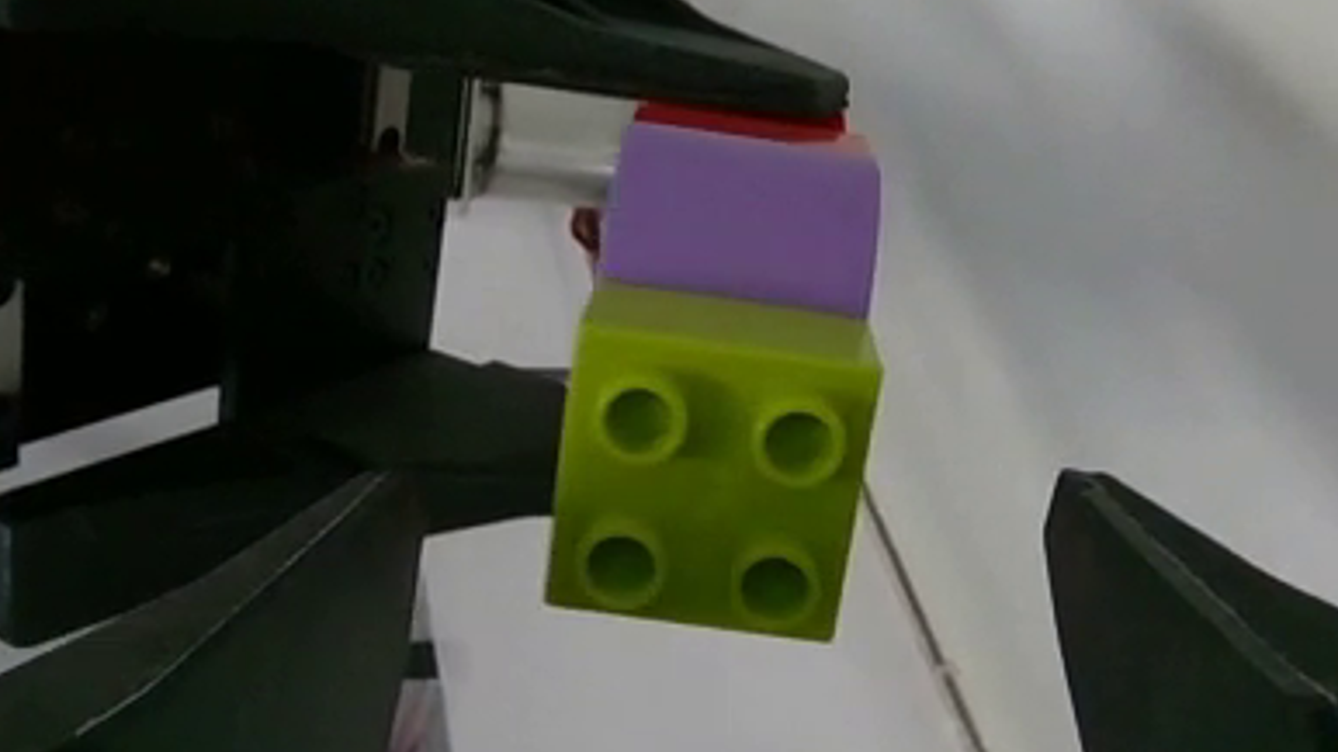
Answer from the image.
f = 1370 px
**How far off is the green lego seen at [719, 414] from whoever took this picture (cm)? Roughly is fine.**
Depth: 14 cm.

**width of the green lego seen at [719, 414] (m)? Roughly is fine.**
Maybe 0.03 m.

